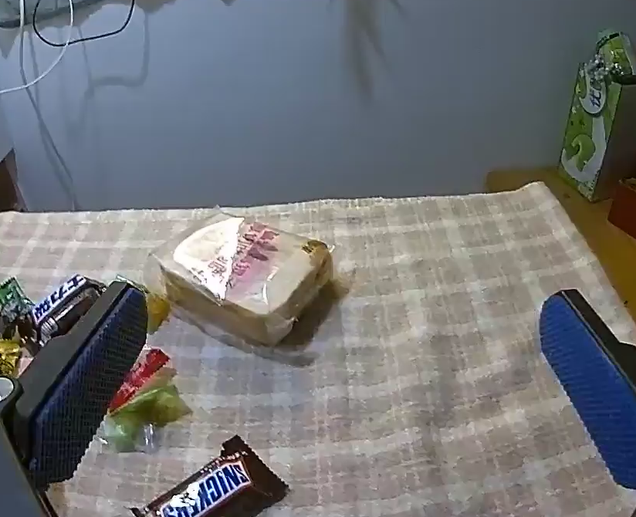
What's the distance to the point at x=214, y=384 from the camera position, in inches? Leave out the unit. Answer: 11.6
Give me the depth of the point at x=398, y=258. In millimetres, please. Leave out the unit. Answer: 375
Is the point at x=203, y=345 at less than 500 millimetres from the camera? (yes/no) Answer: yes
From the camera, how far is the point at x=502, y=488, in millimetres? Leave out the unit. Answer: 224
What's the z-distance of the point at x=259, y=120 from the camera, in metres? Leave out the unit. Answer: 0.810
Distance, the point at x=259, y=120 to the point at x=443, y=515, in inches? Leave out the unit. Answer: 28.5
